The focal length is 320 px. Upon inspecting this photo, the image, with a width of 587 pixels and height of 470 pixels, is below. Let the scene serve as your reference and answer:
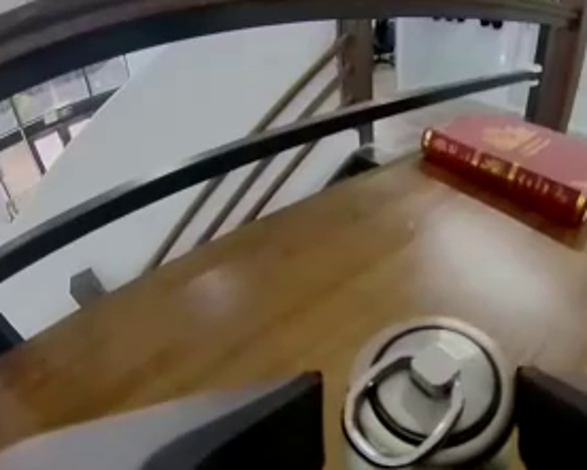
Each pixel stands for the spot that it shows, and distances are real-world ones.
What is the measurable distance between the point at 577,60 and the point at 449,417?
4.435ft

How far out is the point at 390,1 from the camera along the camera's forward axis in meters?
0.405

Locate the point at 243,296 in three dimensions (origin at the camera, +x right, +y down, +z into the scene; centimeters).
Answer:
(-4.8, 5.7, 31.4)

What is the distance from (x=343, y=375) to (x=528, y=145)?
39.4 cm

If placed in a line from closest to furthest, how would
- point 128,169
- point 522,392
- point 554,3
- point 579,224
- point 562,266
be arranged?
point 522,392 → point 562,266 → point 579,224 → point 554,3 → point 128,169

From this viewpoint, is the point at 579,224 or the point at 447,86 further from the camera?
the point at 447,86

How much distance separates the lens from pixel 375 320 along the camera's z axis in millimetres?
259

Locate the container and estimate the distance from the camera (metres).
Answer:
(426,413), 0.073 metres

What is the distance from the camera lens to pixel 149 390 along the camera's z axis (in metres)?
0.255

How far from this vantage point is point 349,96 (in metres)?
2.055

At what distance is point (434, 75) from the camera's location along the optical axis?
10.716ft

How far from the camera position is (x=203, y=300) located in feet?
1.052

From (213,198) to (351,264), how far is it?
1.676 m

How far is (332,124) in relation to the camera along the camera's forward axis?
1.665 ft

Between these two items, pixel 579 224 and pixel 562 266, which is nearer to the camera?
pixel 562 266

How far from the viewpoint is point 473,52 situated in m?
2.723

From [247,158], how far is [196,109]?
1.462 meters

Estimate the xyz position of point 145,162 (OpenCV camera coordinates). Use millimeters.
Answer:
(-791, -364, 1732)
